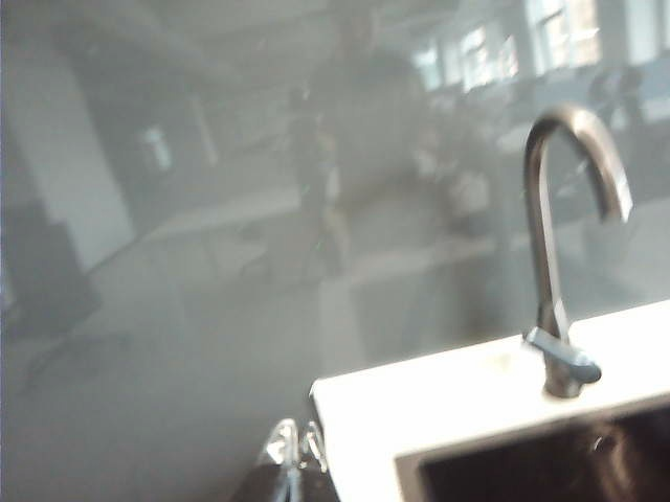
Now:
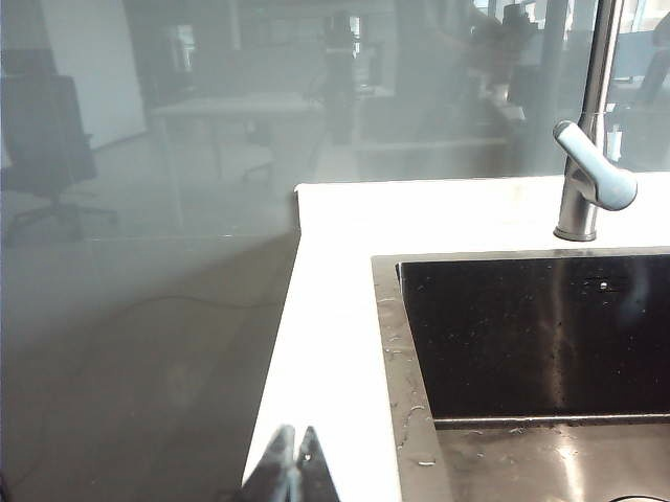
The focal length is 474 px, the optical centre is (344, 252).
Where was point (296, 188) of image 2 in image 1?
[313, 387]
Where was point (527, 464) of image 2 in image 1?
out of view
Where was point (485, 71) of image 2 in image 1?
[453, 264]
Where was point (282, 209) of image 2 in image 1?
[304, 405]
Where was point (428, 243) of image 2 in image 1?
[439, 424]
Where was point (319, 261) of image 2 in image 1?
[350, 470]
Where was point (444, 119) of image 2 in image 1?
[428, 306]
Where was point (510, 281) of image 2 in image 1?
[517, 461]
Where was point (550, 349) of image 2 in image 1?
out of view
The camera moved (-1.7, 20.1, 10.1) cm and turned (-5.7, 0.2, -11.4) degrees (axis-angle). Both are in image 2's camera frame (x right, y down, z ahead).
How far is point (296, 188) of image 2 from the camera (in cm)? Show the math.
In image 1: (313, 387)
Lens distortion: small
With the camera's turn undone = (313, 387) rotated by (5.7, -0.2, 11.4) degrees = (291, 329)
Disparity in y = 329 - 188 = 141 px
Pixels from centre = 329 - 252 = 77 px
Depth = (focal length * move down - pixels from centre * move ahead) / disparity = (474 * 20.1 - 77 * 10.1) / 141 = (9527.4 - 777.7) / 141 = 8749.7 / 141 = 62.1 cm
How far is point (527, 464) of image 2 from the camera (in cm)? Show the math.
In image 1: out of view, so can't triangulate
Estimated depth ≈ 50.2 cm
